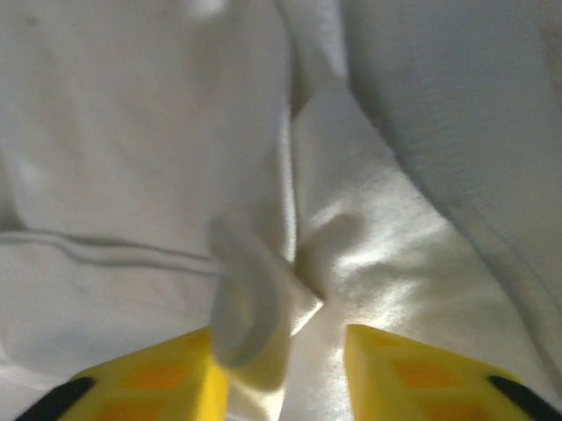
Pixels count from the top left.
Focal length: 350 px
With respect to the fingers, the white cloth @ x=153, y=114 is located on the left.
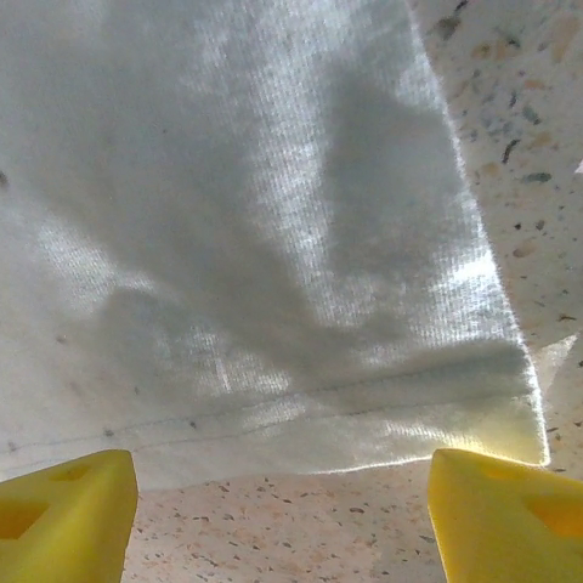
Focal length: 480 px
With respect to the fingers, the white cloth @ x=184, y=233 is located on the left.
